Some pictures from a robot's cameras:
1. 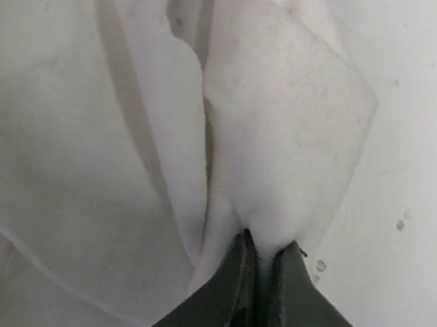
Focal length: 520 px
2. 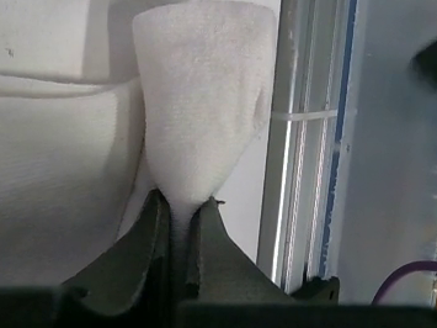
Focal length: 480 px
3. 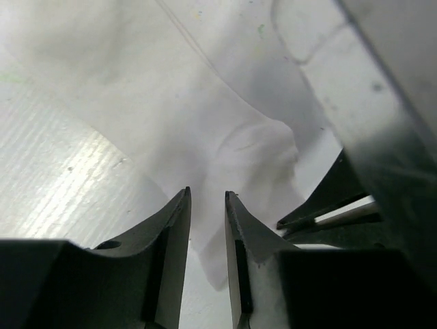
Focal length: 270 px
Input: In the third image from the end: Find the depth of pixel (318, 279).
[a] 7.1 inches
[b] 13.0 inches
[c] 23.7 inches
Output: a
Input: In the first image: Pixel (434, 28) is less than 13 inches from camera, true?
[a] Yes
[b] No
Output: a
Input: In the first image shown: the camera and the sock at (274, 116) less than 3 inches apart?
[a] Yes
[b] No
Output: b
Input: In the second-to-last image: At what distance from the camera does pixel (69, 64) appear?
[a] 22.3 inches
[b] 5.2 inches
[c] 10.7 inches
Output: b
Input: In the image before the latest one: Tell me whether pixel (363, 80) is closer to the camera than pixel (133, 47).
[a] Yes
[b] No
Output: b
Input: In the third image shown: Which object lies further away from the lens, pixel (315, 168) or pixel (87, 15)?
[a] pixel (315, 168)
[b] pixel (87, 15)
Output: a
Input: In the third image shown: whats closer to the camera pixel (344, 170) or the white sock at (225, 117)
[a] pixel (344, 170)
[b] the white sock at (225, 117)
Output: a
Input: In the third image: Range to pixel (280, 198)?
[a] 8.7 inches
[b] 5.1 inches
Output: a
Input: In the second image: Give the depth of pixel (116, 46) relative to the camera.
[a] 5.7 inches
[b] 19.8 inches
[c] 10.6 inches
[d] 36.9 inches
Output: a
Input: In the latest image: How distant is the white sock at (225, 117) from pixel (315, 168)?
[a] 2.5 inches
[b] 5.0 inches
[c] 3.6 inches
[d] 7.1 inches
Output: c
